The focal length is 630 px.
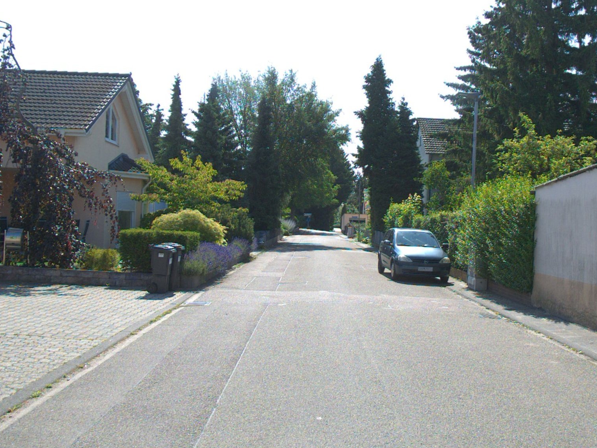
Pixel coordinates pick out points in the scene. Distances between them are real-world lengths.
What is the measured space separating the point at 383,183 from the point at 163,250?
31.1 metres

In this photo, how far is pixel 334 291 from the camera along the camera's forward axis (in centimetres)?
1390

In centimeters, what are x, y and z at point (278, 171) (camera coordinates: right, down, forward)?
(-124, -314, 4027)

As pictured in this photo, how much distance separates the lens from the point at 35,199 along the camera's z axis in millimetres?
14854

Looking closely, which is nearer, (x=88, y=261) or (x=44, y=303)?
(x=44, y=303)

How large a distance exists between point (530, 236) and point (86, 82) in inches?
721

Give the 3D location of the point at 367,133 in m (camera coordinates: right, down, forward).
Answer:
(4.86, -6.05, 44.34)

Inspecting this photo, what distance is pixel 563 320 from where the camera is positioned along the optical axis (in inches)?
410

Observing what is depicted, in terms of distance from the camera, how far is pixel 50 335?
8.29 m

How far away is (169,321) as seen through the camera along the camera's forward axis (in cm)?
973

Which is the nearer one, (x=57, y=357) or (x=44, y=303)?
(x=57, y=357)

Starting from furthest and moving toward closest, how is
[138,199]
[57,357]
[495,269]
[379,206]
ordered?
[379,206], [138,199], [495,269], [57,357]

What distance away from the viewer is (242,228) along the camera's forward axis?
24.0m

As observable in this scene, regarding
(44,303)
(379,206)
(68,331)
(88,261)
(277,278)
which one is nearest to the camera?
(68,331)

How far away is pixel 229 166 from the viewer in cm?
3846

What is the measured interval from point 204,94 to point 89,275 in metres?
23.8

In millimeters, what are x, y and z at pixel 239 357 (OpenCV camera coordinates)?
(-661, 1444, 7231)

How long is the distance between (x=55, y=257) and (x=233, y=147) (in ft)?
78.1

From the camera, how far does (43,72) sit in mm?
24783

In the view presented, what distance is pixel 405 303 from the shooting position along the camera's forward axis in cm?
1213

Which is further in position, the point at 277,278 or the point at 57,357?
the point at 277,278

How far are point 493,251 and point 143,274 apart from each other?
7999 millimetres

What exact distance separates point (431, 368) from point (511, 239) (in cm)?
714
